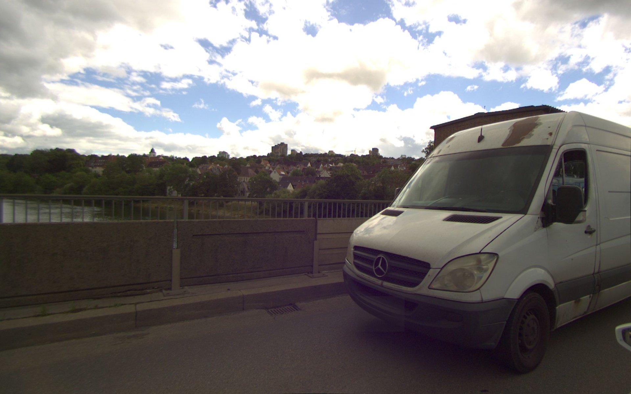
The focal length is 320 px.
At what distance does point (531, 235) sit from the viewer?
3025 millimetres

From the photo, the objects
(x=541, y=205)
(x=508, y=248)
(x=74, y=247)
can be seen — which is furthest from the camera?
(x=74, y=247)

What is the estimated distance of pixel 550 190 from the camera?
4058 mm

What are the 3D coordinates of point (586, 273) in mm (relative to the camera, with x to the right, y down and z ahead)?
(2904, 772, 3493)

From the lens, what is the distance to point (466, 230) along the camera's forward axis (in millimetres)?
3377

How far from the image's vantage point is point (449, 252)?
11.4ft

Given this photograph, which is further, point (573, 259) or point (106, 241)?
point (106, 241)

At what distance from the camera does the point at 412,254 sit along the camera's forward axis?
385cm

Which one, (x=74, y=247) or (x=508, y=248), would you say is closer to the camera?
(x=508, y=248)

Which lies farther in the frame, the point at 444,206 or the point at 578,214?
the point at 444,206

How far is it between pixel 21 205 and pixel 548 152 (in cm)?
700

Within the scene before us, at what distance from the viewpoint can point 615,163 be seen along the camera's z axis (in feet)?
13.4

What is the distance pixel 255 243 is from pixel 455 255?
2729 mm

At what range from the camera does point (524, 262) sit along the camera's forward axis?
9.76 feet

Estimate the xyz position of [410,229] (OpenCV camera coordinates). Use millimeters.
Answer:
(1111, 352, 3875)

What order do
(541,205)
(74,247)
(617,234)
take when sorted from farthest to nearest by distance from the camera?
(617,234), (74,247), (541,205)

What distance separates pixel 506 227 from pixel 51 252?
4.82 m

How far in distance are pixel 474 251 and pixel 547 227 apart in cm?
73

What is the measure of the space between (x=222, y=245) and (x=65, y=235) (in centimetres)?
178

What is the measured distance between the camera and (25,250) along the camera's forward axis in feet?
11.3

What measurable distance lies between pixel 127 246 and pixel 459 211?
13.1 ft

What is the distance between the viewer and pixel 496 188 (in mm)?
5124

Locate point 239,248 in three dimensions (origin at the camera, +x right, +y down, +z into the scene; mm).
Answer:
(-1124, 674, 4653)
